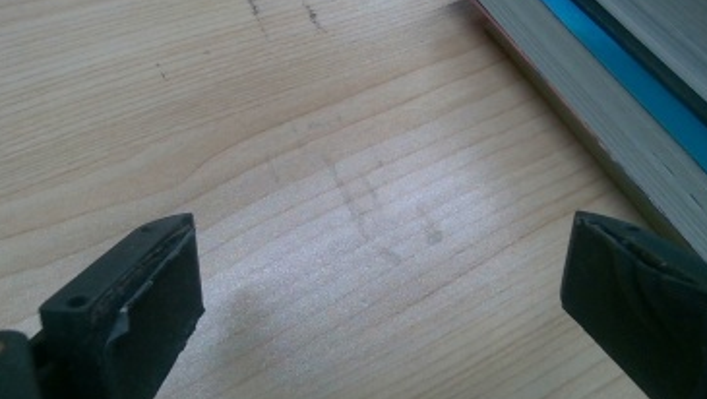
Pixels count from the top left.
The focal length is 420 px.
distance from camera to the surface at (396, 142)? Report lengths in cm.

15.3 centimeters.

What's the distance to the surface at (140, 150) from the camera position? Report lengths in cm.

Approximately 14.4 centimeters.

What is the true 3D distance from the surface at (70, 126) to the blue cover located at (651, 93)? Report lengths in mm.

It comes to 188 millimeters.

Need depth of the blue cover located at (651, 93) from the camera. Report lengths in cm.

12.5 centimeters from the camera.

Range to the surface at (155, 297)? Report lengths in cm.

About 7.3 centimeters from the camera.

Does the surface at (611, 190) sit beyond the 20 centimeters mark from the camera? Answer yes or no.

No

